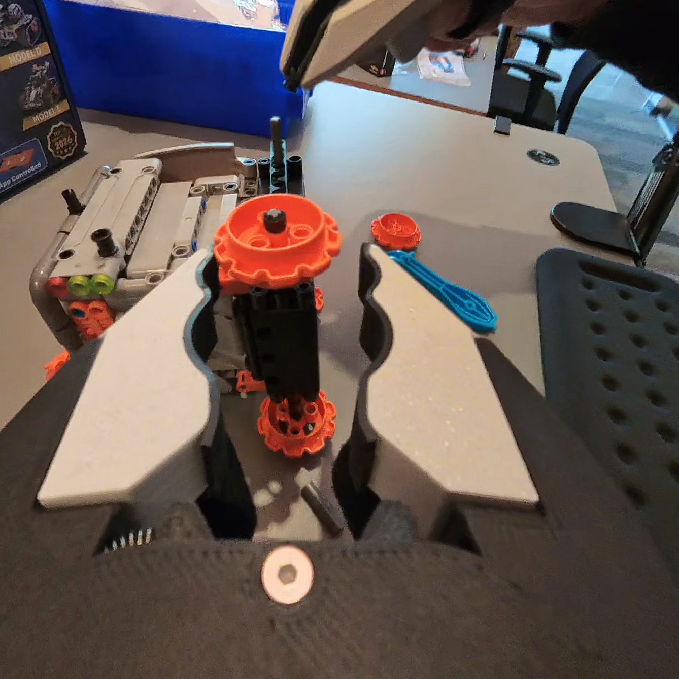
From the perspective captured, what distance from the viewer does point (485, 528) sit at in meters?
0.064

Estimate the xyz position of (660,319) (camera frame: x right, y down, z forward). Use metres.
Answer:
(0.209, -0.017, 0.299)

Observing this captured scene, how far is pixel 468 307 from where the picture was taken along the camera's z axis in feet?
0.947

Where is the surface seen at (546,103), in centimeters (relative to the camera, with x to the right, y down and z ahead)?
(95.7, -111.9, 192.5)

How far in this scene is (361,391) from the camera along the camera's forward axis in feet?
0.267

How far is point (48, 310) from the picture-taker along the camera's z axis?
0.459ft

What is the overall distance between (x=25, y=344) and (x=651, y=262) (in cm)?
259.0

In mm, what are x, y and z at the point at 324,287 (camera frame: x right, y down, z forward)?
(-13, -39, 290)

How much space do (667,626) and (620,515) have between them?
13mm

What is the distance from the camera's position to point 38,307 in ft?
0.456

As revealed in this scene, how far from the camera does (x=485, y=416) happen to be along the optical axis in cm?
8.0

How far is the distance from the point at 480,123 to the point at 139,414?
1.839 feet

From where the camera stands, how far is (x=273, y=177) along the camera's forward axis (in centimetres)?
16.0

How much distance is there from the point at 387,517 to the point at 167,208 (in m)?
0.162

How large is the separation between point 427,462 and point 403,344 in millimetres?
29

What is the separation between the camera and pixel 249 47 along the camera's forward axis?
1.074ft

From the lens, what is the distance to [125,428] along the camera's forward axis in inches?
2.75
